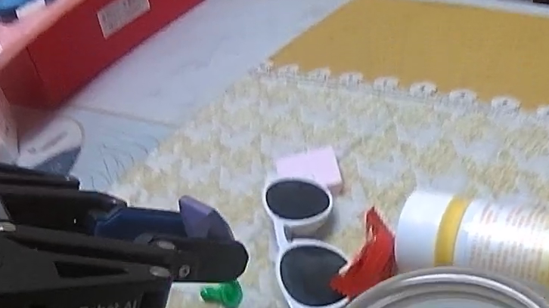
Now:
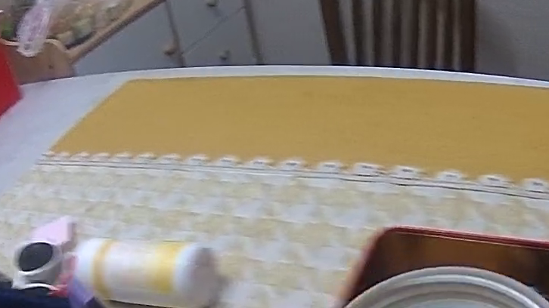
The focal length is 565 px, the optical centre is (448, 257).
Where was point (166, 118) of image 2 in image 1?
[437, 44]
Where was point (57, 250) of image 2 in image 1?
[328, 193]
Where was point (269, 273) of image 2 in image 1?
out of view
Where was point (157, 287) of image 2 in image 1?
out of view
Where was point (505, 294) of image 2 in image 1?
moved
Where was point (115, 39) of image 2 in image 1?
out of view
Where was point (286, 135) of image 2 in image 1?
out of view
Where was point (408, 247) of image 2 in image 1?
out of view
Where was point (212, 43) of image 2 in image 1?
out of view
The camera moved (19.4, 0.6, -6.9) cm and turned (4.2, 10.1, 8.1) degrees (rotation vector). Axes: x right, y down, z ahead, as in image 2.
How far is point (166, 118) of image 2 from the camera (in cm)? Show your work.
Match in image 1: (437, 44)
Lens distortion: too large to triangulate
Estimated depth: about 56.4 cm
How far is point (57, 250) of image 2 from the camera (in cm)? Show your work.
Match in image 1: (328, 193)
Lens distortion: too large to triangulate
Estimated depth: about 39.0 cm
